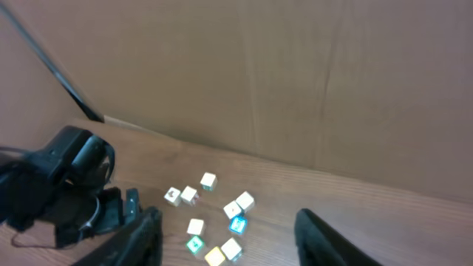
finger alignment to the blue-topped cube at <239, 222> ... Right 1 centimetre / down 31 centimetres.
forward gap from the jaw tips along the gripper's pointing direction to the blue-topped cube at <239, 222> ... 31 centimetres.
